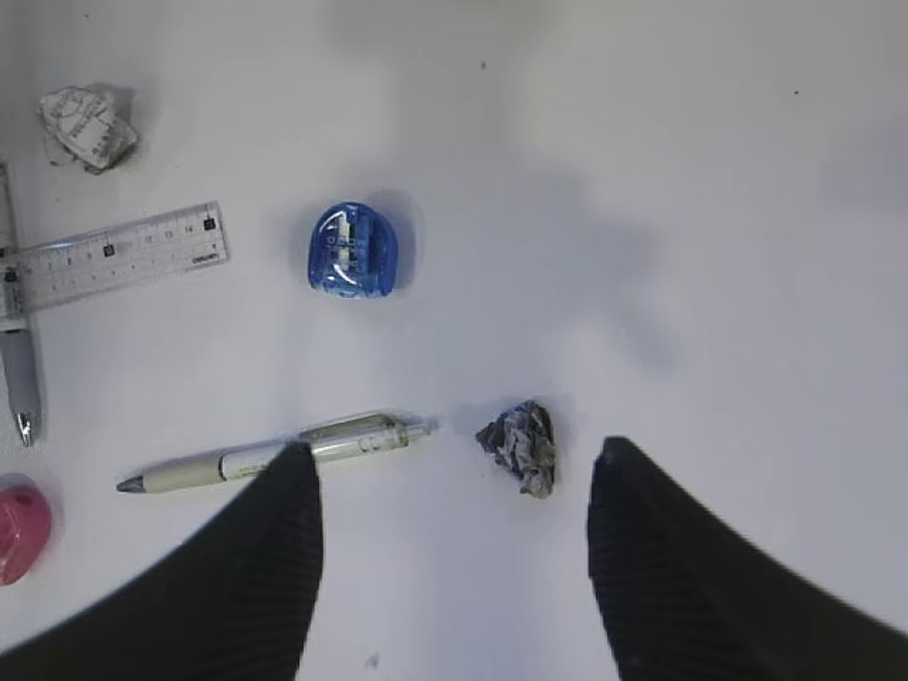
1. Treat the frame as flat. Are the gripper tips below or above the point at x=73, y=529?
Above.
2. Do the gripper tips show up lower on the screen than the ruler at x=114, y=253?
Yes.
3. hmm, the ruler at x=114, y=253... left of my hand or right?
Left.
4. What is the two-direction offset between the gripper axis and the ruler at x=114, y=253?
Left 6.1 inches / down 1.5 inches.
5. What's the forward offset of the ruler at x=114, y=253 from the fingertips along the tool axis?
8.6 inches.
